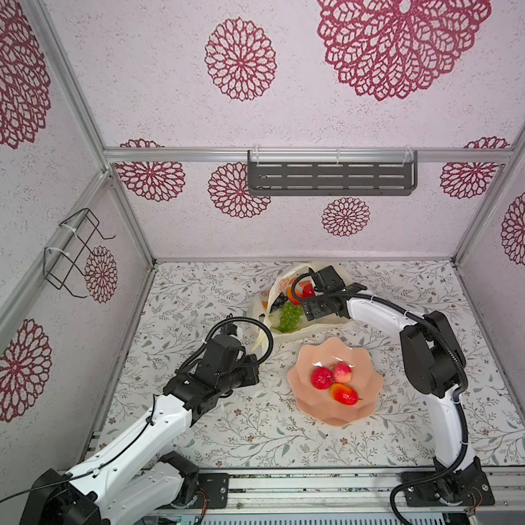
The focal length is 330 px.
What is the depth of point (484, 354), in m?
0.992
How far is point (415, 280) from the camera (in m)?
1.177
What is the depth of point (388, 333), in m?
0.654
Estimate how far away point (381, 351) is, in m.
0.997
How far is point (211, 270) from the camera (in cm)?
120.7
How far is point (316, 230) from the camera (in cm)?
118.5
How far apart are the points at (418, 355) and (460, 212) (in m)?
0.778
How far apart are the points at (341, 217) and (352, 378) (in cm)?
55.4
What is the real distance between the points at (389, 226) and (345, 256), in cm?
19.9
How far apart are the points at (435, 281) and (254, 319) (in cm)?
80.8
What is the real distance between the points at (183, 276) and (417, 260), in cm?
87.5
